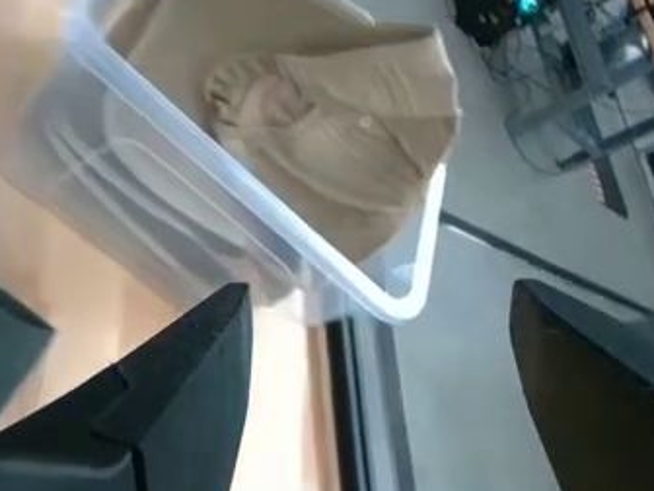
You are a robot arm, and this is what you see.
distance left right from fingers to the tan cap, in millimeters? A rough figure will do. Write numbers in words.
Left: twenty-three millimetres
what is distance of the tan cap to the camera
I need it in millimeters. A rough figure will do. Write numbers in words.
Three hundred ninety millimetres
